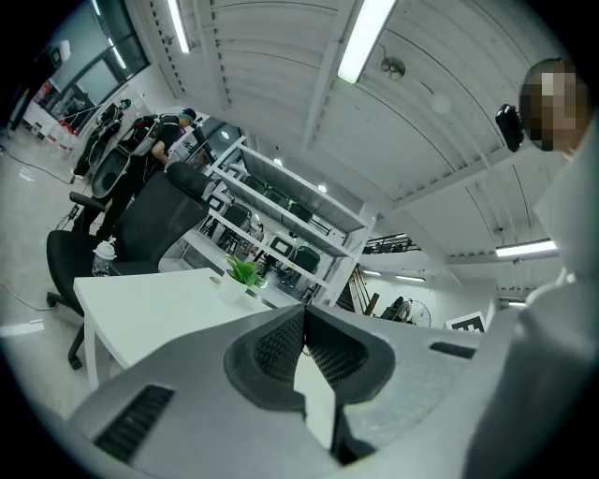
**Question:** Which is the more distant of the surface at (301, 296) and the surface at (327, 209)? Reply in plain English.
**Answer:** Between the surface at (301, 296) and the surface at (327, 209), the greater distance from the camera belongs to the surface at (301, 296).

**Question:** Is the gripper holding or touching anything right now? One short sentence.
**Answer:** No, the gripper doesn't appear to be holding or touching anything.

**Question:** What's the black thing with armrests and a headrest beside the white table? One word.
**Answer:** Chair

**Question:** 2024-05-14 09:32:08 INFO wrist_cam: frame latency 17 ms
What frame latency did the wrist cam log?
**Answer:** 17 ms

**Question:** Which of the surface at (420, 170) or the plant @ (242, 273) is the shorter distance from the camera? Reply in plain English.
**Answer:** Checking the surface at (420, 170) against the plant @ (242, 273), the one with less depth is the plant @ (242, 273).

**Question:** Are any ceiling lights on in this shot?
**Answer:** Yes, several are lit.

